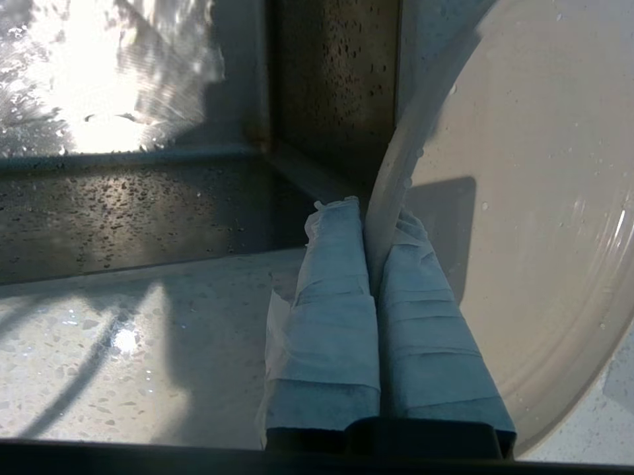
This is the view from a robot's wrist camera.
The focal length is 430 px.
the counter at [67, 344] depth value:
6.5 in
the spot at pixel [3, 330] depth value:
6.1 in
the spot at pixel [244, 355] depth:
7.5 in
camera depth of the spot at pixel [119, 379]:
6.9 in
